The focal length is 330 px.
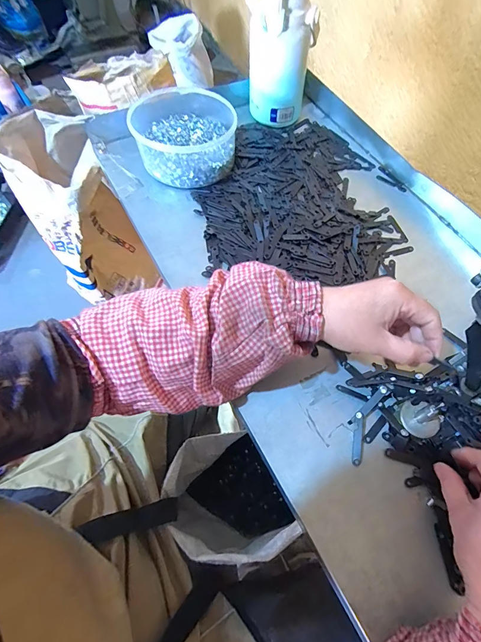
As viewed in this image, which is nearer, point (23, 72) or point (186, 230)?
point (186, 230)

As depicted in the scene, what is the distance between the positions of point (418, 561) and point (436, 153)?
144.7cm

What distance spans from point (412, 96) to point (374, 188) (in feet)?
3.537

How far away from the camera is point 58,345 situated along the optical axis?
0.934 ft

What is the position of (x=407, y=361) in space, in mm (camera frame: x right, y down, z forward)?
(150, 36, 280)

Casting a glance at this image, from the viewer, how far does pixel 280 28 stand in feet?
1.569

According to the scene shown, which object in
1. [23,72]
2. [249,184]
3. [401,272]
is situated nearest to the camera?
[401,272]

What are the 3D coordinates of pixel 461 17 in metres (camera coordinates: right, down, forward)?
(0.682, -0.924, 0.987)

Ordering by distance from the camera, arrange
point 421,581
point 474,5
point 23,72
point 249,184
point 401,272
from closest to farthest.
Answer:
point 421,581 < point 401,272 < point 249,184 < point 474,5 < point 23,72

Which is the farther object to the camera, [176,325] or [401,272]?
[401,272]

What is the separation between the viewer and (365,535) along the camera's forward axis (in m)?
0.283

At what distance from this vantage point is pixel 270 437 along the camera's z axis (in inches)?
13.05

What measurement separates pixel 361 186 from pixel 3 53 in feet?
8.060

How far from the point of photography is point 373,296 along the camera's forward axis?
0.274m

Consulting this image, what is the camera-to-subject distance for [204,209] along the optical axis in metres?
0.497

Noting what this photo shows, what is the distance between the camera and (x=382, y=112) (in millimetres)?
1429

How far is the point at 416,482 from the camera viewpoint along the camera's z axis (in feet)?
0.990

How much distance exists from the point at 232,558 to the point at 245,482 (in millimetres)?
291

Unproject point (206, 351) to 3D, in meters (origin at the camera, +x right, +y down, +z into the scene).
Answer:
(-0.027, 0.027, 0.296)

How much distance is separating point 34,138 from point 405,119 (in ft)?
4.388

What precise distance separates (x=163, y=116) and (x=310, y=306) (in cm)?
45.9

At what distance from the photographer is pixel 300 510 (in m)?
0.293

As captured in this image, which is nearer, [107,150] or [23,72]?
[107,150]
